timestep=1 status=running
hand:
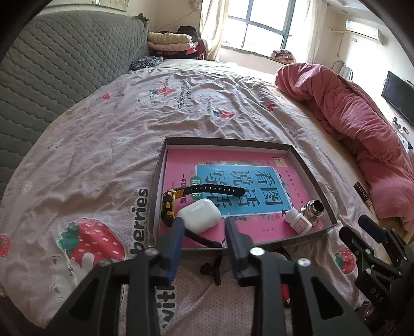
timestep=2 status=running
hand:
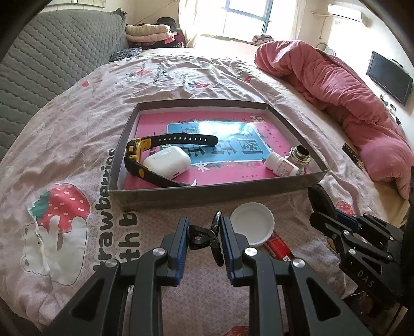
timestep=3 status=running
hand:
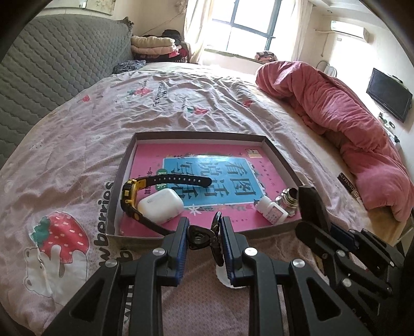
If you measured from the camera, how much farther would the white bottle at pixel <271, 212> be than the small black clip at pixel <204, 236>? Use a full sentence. The depth of the white bottle at pixel <271, 212> exceeds that of the small black clip at pixel <204, 236> by 0.096 metres.
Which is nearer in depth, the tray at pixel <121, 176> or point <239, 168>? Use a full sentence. Between the tray at pixel <121, 176> and point <239, 168>, the lens is nearest to the tray at pixel <121, 176>.
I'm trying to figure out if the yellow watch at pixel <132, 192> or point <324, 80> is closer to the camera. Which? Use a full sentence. Comparing the yellow watch at pixel <132, 192> with point <324, 80>, the nearer to the camera is the yellow watch at pixel <132, 192>.
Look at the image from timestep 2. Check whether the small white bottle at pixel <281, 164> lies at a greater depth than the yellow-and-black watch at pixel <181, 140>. no
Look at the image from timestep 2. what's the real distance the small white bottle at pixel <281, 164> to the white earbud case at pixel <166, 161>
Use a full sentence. A string stretched from the small white bottle at pixel <281, 164> to the white earbud case at pixel <166, 161> would measure 0.150 metres.
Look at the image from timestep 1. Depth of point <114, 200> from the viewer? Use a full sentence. As far as I can tell, point <114, 200> is 0.232 metres from the camera.
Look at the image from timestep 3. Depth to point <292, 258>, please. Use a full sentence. Point <292, 258> appears at a camera distance of 0.194 metres.
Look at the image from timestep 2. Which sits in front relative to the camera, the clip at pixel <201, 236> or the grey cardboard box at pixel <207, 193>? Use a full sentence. Measured from the camera, the closer of the clip at pixel <201, 236> and the grey cardboard box at pixel <207, 193> is the clip.
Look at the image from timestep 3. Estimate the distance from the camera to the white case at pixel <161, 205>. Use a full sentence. From the lens, the white case at pixel <161, 205> is about 0.197 metres away.
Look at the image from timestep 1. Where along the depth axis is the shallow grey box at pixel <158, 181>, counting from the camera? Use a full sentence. The shallow grey box at pixel <158, 181> has a depth from the camera of 0.251 metres.
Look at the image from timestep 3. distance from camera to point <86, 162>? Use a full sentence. Point <86, 162> appears at a camera distance of 0.245 metres.
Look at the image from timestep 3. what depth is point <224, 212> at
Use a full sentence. The distance between the lens and point <224, 212> is 0.227 metres.
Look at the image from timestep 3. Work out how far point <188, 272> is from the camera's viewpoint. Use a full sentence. Point <188, 272> is at a depth of 0.169 metres.
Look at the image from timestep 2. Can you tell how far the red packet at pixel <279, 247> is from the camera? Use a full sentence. The estimated depth of the red packet at pixel <279, 247> from the camera is 0.156 metres.
